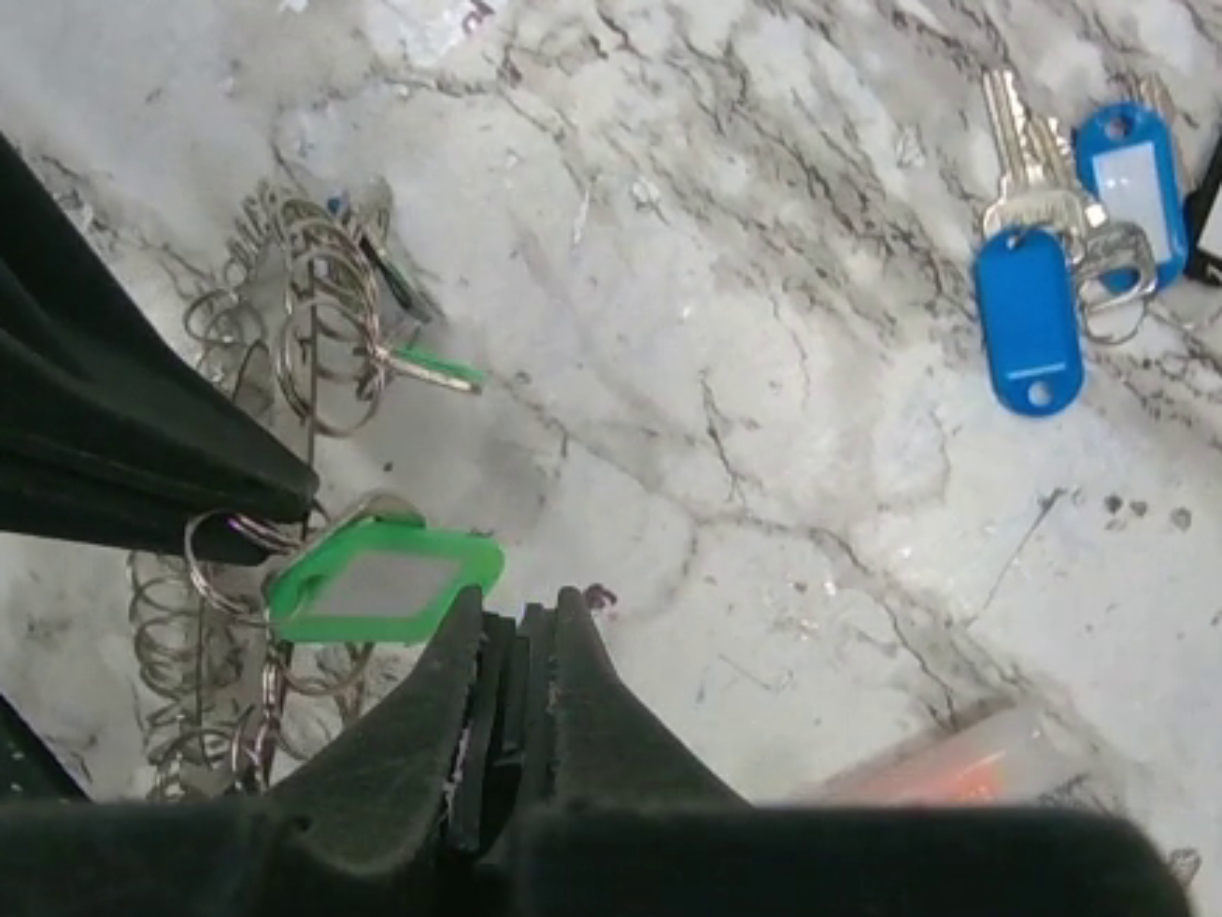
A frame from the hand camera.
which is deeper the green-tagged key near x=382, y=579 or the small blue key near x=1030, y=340 the small blue key
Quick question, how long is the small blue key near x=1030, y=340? 4.8 cm
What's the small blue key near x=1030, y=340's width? 2.2 cm
